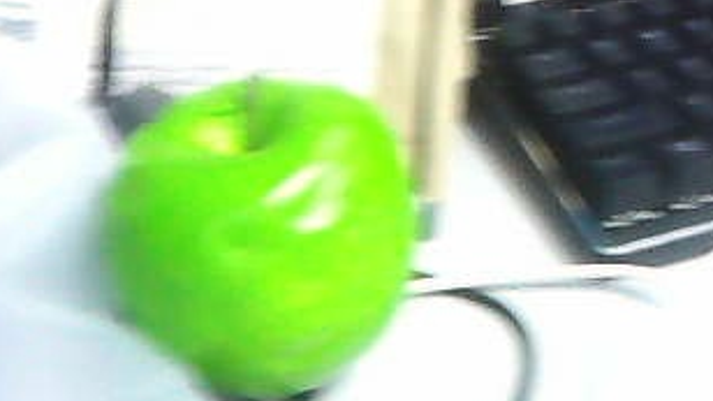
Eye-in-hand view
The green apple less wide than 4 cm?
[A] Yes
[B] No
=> [B]
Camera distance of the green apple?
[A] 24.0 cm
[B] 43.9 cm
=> [A]
